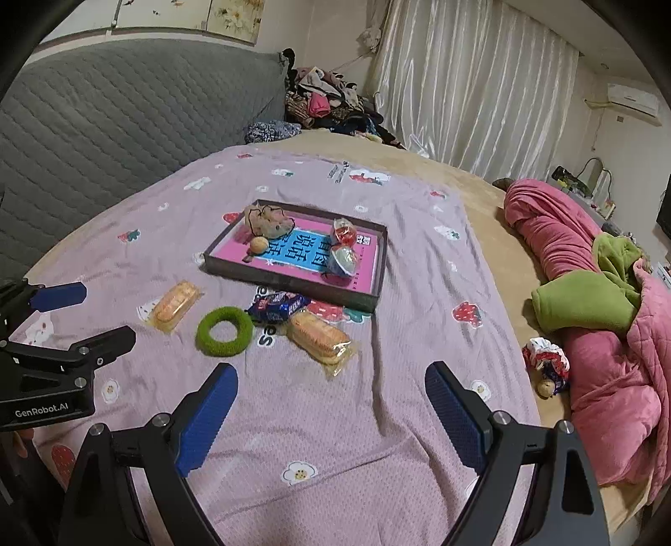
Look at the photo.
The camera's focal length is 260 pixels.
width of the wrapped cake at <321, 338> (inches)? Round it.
That'd be about 2 inches.
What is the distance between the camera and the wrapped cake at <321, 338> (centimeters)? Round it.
About 31 centimeters.
